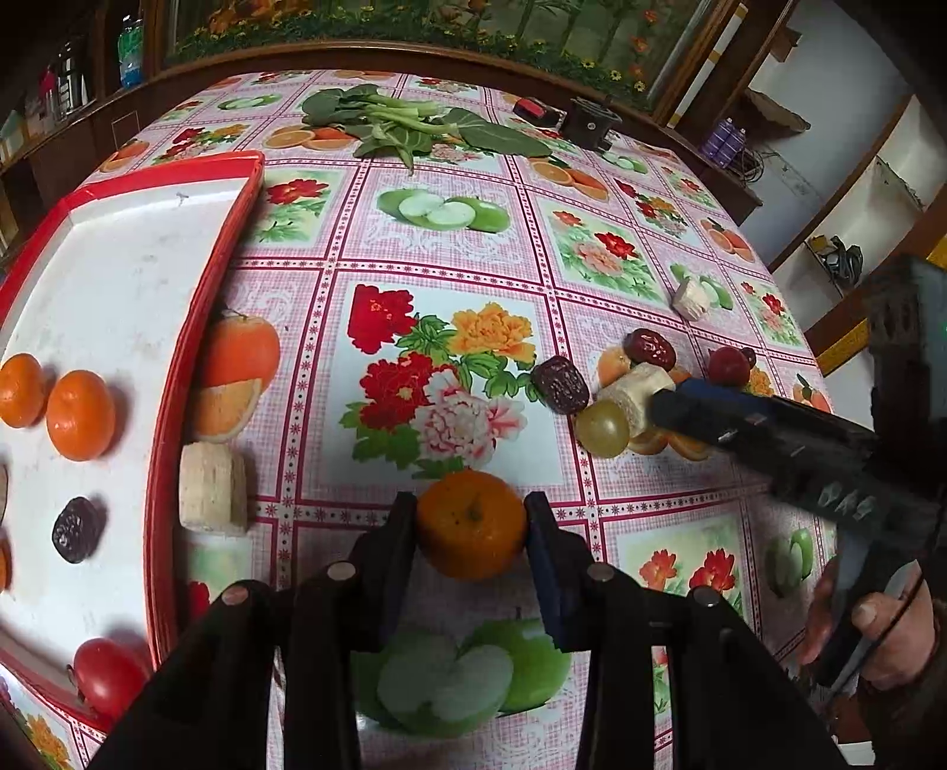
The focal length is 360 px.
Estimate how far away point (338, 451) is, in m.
0.13
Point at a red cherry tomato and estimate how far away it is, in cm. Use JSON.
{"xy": [728, 365], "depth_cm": 19.3}
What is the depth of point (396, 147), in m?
0.23
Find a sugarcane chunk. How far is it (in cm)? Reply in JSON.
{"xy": [212, 489], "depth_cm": 9.0}
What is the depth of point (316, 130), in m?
0.24
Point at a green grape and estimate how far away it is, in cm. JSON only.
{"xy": [602, 428], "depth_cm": 14.3}
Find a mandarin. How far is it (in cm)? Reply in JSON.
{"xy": [472, 522], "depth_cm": 9.9}
